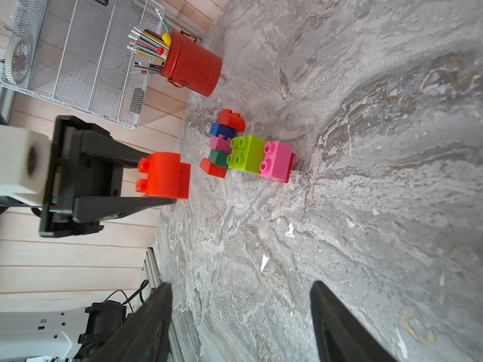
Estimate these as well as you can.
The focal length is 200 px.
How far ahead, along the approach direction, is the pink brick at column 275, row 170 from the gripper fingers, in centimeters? roughly 10.8cm
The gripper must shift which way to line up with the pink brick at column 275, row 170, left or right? right
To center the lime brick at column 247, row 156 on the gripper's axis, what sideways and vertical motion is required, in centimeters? right: 0.2cm, up: 2.0cm
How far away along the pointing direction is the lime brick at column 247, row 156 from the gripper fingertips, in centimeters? roughly 11.6cm
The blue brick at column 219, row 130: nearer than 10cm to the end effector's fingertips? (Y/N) N
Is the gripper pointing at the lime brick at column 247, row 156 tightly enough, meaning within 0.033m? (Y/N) Y
